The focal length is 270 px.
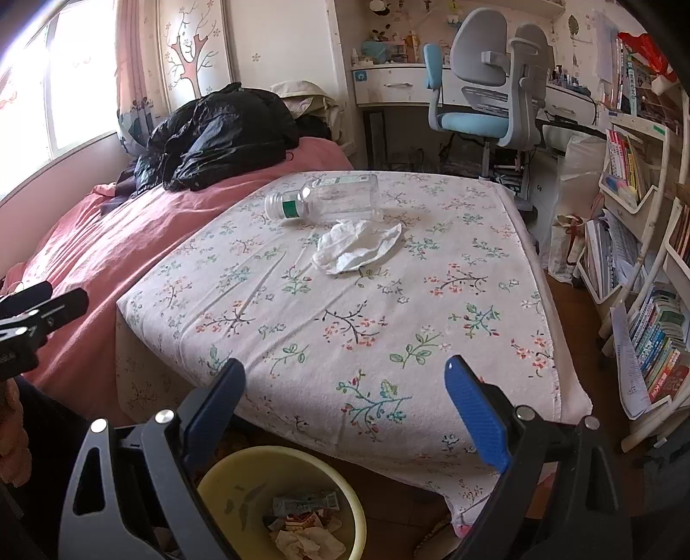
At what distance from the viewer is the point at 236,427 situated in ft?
1.671

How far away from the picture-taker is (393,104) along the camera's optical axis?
3.294 feet

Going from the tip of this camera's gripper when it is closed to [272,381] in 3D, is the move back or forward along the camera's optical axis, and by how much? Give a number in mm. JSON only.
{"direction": "forward", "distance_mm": 42}

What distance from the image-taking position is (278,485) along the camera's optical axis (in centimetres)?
35.7

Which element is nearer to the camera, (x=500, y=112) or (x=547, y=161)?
(x=500, y=112)

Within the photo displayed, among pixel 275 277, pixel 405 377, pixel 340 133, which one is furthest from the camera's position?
pixel 340 133

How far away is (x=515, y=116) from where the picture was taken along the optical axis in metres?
0.539

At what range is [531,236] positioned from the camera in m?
0.939

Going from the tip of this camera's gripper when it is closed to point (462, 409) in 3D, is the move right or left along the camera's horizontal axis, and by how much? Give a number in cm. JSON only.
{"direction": "right", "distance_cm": 4.5}

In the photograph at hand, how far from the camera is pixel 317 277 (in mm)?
261

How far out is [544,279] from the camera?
216 millimetres

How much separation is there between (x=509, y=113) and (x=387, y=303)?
0.786 m

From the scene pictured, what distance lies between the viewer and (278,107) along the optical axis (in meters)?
0.707

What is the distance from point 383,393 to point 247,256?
0.793ft

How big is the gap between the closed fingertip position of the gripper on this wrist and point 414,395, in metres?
0.053

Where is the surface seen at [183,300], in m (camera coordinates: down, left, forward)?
(0.012, 0.176, 0.252)

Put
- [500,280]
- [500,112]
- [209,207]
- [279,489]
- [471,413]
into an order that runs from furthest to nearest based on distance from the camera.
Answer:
[500,112]
[209,207]
[279,489]
[500,280]
[471,413]

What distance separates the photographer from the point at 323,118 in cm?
101.2

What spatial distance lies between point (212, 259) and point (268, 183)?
312 mm

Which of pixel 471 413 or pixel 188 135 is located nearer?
pixel 471 413

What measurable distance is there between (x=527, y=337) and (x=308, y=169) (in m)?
0.674

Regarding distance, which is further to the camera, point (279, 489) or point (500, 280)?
point (279, 489)

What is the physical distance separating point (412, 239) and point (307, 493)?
47.4cm

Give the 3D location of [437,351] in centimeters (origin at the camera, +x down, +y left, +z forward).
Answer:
(4.3, -6.4, 17.1)

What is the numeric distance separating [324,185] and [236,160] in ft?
1.184

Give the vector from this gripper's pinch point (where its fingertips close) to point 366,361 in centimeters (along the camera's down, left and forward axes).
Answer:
(1.2, -1.4, 4.4)

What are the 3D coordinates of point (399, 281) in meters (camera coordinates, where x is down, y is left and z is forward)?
(-0.007, -0.050, 0.240)
